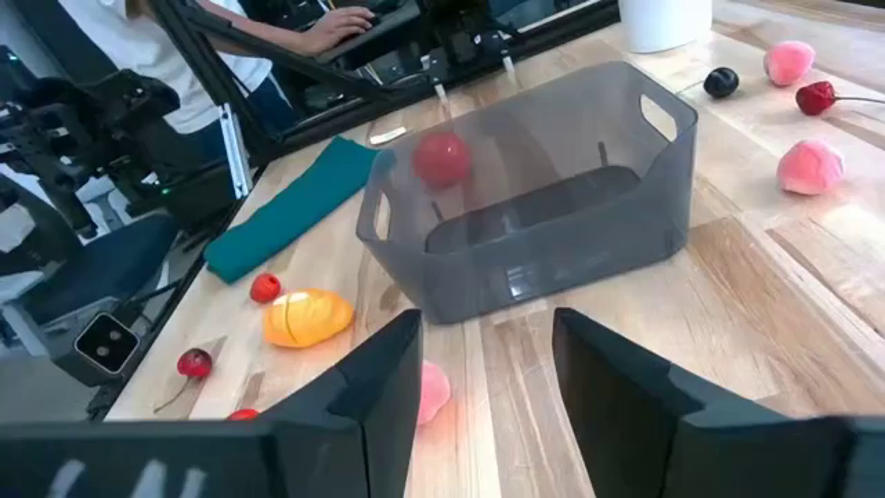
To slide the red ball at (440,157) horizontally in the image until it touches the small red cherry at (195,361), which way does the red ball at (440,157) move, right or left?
Left

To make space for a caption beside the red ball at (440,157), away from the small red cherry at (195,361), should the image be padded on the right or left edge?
Right

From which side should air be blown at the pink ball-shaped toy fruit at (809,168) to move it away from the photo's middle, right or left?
Left

